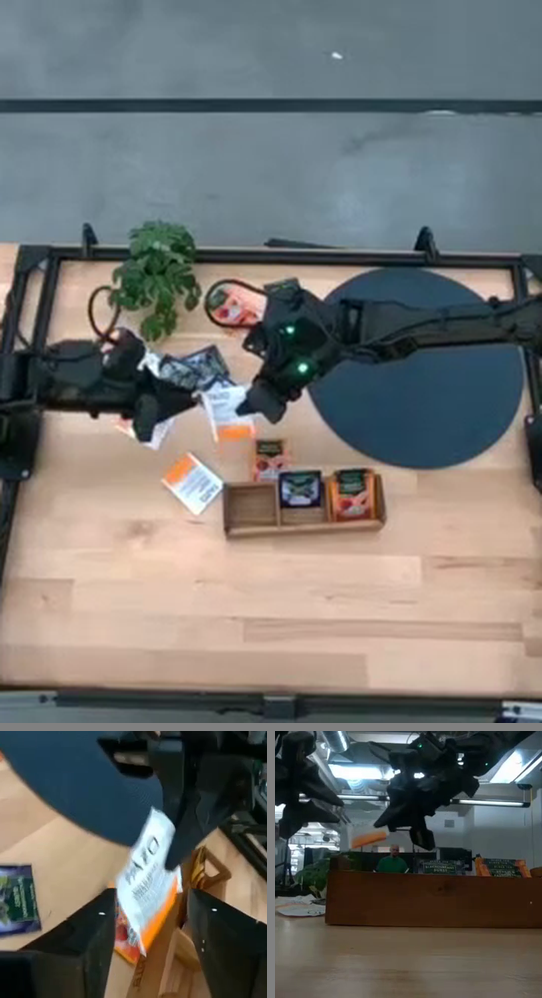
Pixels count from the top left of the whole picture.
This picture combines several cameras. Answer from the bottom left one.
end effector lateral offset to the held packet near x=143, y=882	Left 2 millimeters.
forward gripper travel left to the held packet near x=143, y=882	42 millimeters.
